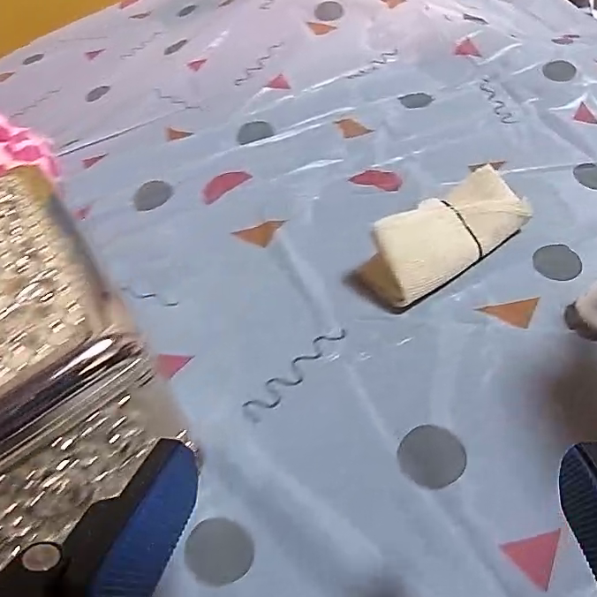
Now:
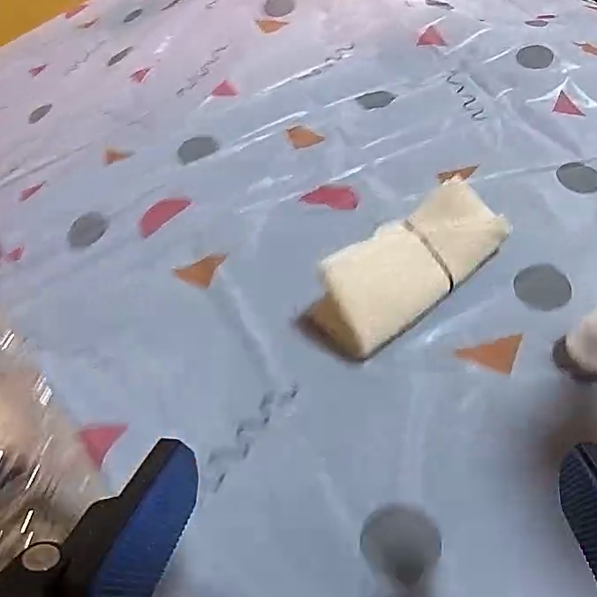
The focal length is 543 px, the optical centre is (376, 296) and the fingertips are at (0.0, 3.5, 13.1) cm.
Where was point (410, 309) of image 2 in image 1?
[444, 271]
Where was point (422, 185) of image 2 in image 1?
[457, 174]
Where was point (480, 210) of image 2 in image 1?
[507, 194]
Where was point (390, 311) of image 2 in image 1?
[428, 271]
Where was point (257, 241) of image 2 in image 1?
[311, 212]
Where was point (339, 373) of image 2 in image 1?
[382, 320]
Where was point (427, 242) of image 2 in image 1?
[461, 217]
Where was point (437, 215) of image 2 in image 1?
[469, 197]
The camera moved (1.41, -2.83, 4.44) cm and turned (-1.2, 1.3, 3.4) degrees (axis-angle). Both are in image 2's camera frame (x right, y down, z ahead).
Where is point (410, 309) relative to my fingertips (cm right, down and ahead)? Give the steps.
In image 1: (444, 271)
Lens distortion: small
Corrected for the turn = (444, 271) rotated by (1.2, -1.3, -3.4) degrees = (430, 256)
Shift in y = 256 - 309 = -53 px
Pixels from centre = 256 - 296 = -40 px
Depth = (focal length · move down - pixels from centre · move ahead) / shift = (543 · (-2.83) - (-40) · 4.44) / (-53) = (-1536.69 - (-177.6)) / (-53) = -1359.09 / (-53) = 25.6 cm
Right of the camera = (x - centre x) · depth / focal length = (410 - 376) · 25.6 / 543 = 1.6 cm
Down from the camera = (y - centre y) · depth / focal length = (309 - 296) · 25.6 / 543 = 0.6 cm
From the fingertips = (right, down, depth) - fingertips = (1.6, 0.6, 25.6) - (0.0, 3.5, 13.1) = (1.6, -2.9, 12.5) cm
Is that point where the fingertips would close? no
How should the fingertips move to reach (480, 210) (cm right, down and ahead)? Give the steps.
In image 1: (507, 194)
Lens distortion: too large to triangulate
Estimated depth ≈ 27.7 cm
Right of the camera ≈ 5.5 cm
Down from the camera ≈ -4.5 cm
From the fingertips = (right, down, depth) - fingertips = (5.5, -4.5, 27.7) - (0.0, 3.5, 13.1) = (5.5, -8.0, 14.6) cm
Is that point where the fingertips would close? no
